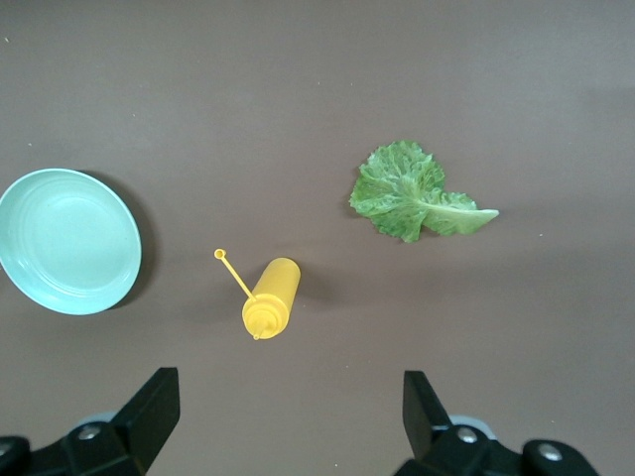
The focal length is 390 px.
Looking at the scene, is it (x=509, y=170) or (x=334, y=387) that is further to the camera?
(x=334, y=387)

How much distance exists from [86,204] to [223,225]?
185 millimetres

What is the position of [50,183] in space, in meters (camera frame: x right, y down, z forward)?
(-0.354, -0.073, 0.499)

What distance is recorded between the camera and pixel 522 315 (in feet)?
1.716

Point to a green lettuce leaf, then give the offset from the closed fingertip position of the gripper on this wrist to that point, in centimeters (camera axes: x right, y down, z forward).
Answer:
(413, 194), offset (12.6, -11.5, 31.0)

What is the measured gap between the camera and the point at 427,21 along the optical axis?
44.8cm

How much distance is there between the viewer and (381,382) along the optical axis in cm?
55.6

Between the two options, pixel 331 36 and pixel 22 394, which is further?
pixel 22 394

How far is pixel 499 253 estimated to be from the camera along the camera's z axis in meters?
0.505

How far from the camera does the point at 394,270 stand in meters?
0.517

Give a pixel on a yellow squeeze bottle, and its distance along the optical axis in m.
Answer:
(270, 298), 0.385 m

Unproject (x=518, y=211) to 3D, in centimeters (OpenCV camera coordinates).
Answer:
(25.5, -3.6, 49.1)

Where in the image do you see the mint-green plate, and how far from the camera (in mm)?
(64, 241), 523 mm

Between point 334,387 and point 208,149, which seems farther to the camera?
point 334,387

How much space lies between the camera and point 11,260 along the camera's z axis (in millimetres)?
520

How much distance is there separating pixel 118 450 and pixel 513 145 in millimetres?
505

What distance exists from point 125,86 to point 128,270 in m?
0.238

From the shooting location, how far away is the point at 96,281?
1.748 feet

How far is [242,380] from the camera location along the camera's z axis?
566 mm

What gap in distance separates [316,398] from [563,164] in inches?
18.18
